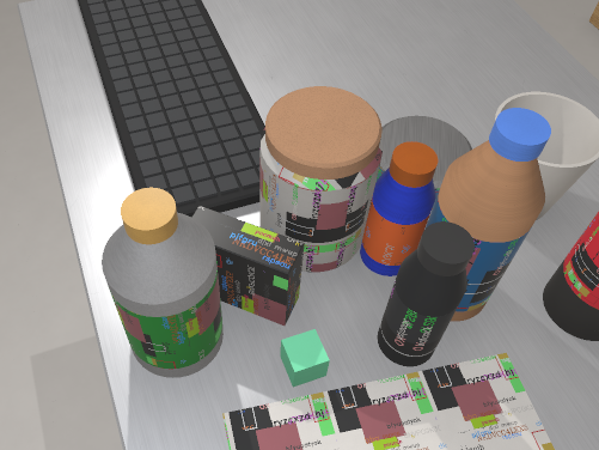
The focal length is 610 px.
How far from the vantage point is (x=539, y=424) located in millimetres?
423

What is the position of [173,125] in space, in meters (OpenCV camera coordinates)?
(-0.115, -0.091, 0.556)

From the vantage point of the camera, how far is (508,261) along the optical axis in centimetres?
41.6

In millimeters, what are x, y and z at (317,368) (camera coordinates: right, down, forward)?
(12, 97, 417)

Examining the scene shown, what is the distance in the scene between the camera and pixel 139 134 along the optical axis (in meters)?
0.547

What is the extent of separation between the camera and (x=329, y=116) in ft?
1.369

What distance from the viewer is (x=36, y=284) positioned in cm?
141.0

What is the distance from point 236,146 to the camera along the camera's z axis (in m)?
0.544

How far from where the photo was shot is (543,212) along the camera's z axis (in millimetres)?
521

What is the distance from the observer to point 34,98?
179.6cm

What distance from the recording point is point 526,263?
1.654 ft
